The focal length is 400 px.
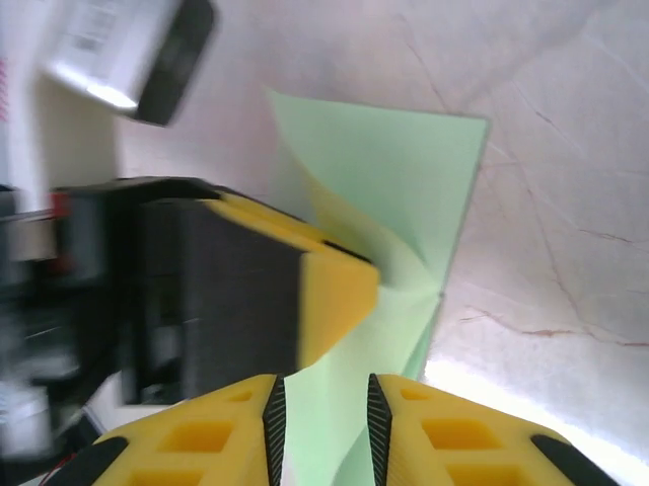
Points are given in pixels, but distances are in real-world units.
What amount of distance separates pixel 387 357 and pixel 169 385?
0.08m

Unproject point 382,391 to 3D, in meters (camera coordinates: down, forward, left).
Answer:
(0.029, 0.079, -0.013)

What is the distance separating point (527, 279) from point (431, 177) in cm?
4.4

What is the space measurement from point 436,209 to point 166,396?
104mm

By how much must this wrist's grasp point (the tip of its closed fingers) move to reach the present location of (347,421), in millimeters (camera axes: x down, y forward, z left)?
(40, 76, -10)

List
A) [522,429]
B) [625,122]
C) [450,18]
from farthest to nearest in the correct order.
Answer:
1. [450,18]
2. [625,122]
3. [522,429]

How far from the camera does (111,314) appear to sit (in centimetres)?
10.9

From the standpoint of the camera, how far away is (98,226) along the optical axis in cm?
9.6

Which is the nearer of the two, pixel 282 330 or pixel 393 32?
pixel 282 330

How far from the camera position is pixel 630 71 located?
0.10 meters

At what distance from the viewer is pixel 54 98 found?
102 mm

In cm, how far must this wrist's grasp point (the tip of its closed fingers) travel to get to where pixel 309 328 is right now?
2.5

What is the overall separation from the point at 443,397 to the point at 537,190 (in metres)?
0.07

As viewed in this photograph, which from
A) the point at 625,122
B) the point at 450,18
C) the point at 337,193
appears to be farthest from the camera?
the point at 337,193

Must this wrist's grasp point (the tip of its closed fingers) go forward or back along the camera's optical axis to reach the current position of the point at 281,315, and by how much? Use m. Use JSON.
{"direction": "forward", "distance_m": 0.019}

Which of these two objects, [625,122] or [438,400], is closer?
[438,400]

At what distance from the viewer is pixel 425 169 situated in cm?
13.5

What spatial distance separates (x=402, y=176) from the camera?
14.1cm

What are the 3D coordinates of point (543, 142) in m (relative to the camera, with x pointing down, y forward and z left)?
(-0.029, 0.110, -0.062)

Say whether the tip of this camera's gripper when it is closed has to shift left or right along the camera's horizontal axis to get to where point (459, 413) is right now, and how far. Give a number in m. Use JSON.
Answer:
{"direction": "right", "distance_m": 0.023}

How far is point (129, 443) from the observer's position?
0.203ft

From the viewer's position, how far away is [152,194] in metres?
0.13

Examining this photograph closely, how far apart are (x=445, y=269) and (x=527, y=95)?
5.7 cm

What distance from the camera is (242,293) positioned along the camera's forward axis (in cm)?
11.0

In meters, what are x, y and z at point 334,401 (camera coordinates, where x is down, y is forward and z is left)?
(0.068, 0.173, -0.006)

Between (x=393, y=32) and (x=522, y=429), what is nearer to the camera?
(x=522, y=429)

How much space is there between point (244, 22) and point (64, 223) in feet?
0.46
